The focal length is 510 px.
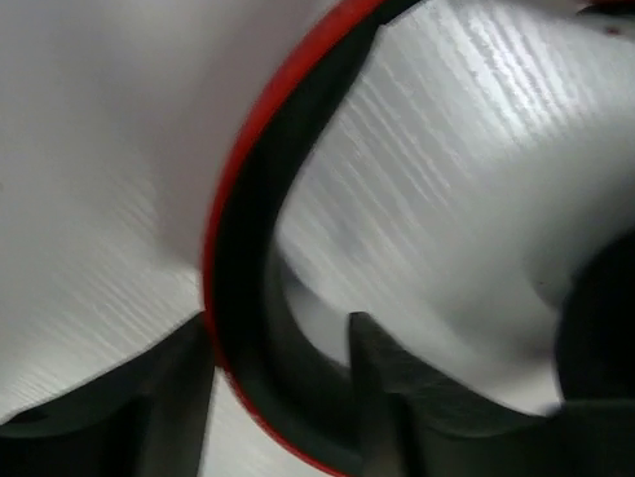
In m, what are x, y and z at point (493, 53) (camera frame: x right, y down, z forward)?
(0.046, -0.049, 0.137)

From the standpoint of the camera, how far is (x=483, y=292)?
173 millimetres

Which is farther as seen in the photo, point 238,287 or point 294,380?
point 294,380

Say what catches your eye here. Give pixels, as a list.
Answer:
- black-and-red headband (272,244)

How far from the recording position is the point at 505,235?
0.537 feet

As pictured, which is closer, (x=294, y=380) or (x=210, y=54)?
(x=210, y=54)

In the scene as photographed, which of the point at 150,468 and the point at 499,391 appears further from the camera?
the point at 499,391

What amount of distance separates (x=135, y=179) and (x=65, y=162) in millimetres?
19

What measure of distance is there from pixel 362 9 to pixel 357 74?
0.021 m

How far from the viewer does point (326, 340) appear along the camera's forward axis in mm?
175

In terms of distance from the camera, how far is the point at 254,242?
0.136 meters

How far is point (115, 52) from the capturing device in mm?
126

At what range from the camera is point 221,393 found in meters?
0.182

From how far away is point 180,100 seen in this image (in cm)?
13.3

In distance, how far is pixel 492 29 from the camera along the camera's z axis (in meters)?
0.134

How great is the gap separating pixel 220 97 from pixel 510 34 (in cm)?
7.7

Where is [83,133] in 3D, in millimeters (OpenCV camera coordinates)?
(-62, -28, 134)

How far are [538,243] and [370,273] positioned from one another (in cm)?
5.6
